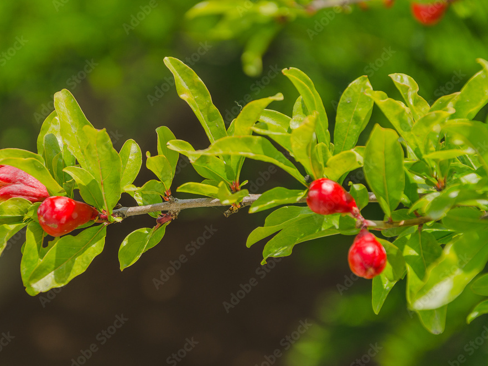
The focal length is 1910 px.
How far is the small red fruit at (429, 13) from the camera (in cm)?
113.2
